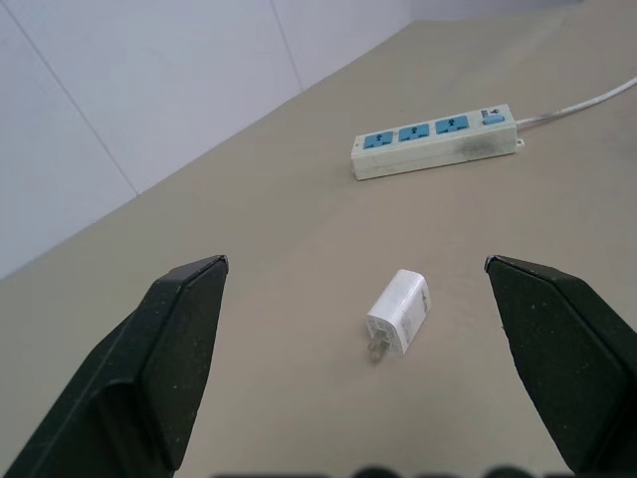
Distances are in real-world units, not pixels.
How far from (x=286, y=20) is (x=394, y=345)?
27.49 inches

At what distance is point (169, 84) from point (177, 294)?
65.5 centimetres

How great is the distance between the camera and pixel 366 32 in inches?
34.54

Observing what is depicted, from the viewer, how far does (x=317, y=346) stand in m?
0.29

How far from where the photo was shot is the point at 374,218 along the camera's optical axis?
0.39 meters

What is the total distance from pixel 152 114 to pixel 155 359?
65.3 cm

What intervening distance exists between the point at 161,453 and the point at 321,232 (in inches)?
13.31

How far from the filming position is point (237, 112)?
72.7 centimetres

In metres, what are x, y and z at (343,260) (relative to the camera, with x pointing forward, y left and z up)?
(0.355, -0.023, -0.019)

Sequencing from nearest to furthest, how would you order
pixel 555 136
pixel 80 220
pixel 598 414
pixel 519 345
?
pixel 598 414 < pixel 519 345 < pixel 555 136 < pixel 80 220

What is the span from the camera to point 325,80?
2.687ft

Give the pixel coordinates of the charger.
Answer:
(398, 314)

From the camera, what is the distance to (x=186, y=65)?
64.4 centimetres

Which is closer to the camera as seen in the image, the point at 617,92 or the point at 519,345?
the point at 519,345

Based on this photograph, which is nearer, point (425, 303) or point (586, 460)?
point (586, 460)

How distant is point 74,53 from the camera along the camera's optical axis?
538 millimetres

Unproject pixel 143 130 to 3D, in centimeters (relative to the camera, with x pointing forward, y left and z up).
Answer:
(62.5, 27.9, 17.4)

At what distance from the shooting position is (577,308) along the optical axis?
0.227 feet
